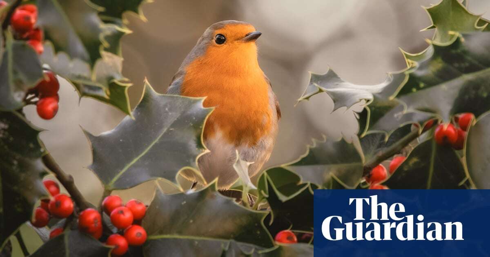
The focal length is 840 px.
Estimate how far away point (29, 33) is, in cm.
40.0
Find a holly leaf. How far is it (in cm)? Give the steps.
Position in the image: (151, 141)
Endpoints: (96, 173), (211, 108)
Size in the image = √((211 − 96)² + (173 − 108)²) = 132 px
Real size ≈ 7.1 cm
Distance from the camera = focal length × real size / size in the image = 840 × 7.1 / 132 = 45.2 cm
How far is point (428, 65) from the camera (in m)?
0.424
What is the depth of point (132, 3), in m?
0.399
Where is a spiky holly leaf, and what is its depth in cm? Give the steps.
Position in the image: (374, 98)
Endpoints: (308, 85), (433, 116)
Size in the image = √((433 − 308)² + (116 − 85)²) = 129 px
Real size ≈ 6.9 cm
Distance from the camera = focal length × real size / size in the image = 840 × 6.9 / 129 = 44.9 cm
